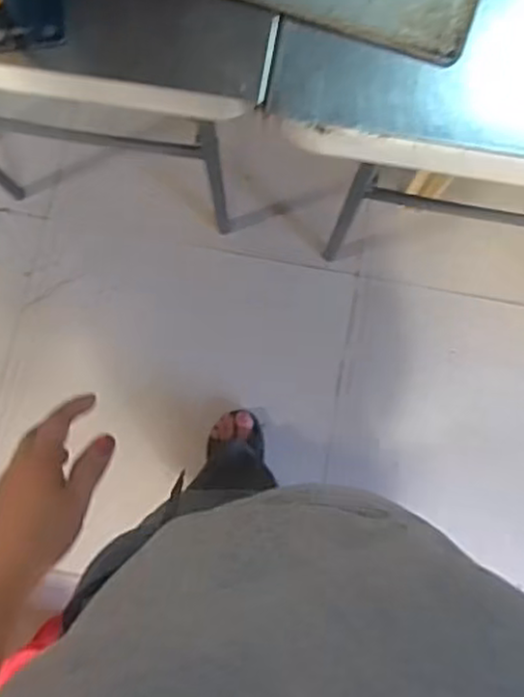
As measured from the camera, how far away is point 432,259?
1.241 metres

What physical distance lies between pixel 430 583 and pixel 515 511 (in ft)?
3.167

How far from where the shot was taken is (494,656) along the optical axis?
0.776 feet

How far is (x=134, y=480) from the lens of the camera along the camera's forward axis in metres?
1.236

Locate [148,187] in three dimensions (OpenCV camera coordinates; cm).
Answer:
(-20.6, -29.3, 120.4)

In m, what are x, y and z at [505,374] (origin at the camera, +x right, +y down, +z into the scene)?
(0.407, 0.037, 1.187)

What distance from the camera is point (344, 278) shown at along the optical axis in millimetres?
1221

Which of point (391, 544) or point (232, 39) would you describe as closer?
point (391, 544)

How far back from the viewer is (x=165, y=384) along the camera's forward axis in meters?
1.241

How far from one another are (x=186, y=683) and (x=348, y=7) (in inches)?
19.98

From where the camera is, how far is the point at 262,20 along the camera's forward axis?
546mm

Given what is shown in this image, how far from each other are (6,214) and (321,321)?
62.0 cm

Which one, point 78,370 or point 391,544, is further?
point 78,370

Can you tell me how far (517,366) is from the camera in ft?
3.867

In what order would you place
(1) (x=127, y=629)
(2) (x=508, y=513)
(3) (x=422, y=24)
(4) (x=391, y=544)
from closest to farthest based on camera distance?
(1) (x=127, y=629), (4) (x=391, y=544), (3) (x=422, y=24), (2) (x=508, y=513)

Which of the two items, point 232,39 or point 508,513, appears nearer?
point 232,39

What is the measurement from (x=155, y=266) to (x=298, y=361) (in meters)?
0.304

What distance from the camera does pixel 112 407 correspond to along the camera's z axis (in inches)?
48.41

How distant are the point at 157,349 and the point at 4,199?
1.325 ft

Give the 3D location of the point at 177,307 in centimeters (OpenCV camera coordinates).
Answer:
(-15.3, -7.9, 123.3)

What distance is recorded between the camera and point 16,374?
1.228 metres

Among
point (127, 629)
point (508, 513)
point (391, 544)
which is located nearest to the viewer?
point (127, 629)

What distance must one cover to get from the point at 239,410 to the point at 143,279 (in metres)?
0.287
